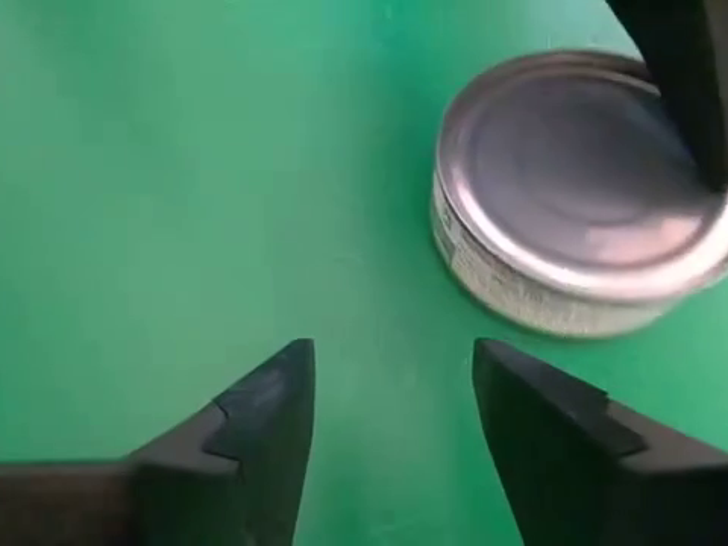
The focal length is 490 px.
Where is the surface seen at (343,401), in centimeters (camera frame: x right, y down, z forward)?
(-0.6, 3.6, 13.9)

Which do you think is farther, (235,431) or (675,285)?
(675,285)

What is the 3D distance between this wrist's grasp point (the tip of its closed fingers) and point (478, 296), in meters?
0.04

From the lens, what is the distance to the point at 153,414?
0.14 m

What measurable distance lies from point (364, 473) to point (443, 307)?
5.4 centimetres

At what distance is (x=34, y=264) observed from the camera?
163 millimetres

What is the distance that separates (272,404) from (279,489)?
14 mm

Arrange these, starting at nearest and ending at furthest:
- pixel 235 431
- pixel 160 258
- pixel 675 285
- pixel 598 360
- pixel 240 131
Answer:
pixel 235 431 < pixel 675 285 < pixel 598 360 < pixel 160 258 < pixel 240 131

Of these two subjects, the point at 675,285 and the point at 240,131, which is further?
the point at 240,131

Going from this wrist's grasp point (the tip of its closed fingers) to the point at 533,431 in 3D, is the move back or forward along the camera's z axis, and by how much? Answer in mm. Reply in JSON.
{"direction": "back", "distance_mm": 30}

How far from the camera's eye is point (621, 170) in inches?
5.09

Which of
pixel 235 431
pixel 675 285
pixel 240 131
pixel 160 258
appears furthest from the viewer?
pixel 240 131

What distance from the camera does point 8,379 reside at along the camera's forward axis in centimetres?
14.5

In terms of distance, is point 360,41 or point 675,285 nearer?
point 675,285

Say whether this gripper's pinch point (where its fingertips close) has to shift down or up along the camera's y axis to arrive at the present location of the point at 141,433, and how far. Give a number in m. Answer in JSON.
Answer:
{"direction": "down", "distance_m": 0.027}

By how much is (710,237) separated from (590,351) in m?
0.04

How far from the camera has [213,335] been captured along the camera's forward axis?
0.15 m

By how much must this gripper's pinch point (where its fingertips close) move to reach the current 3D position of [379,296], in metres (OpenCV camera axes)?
(-0.004, -0.011, 0.044)

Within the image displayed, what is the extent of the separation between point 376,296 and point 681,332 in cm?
9.0

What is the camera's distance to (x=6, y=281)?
0.527ft

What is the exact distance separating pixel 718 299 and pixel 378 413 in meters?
0.11

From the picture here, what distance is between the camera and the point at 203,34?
21.4cm

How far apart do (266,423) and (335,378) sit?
7.6 centimetres

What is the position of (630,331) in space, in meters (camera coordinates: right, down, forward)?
(0.077, 0.017, 0.142)

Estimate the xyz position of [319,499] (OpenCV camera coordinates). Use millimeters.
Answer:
(-12, 59, 128)

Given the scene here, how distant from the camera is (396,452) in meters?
0.13

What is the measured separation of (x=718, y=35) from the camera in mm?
113
